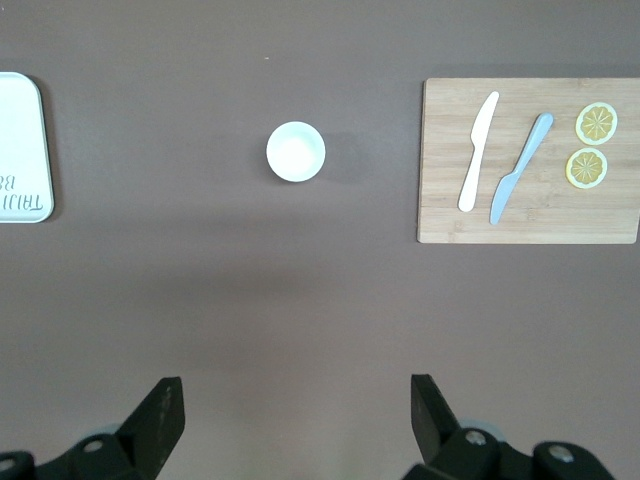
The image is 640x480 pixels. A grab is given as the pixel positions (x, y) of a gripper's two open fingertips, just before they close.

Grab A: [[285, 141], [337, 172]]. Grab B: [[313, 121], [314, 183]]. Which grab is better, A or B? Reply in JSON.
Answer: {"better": "B", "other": "finger_hits_object"}

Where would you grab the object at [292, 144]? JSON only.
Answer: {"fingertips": [[280, 180], [314, 126]]}

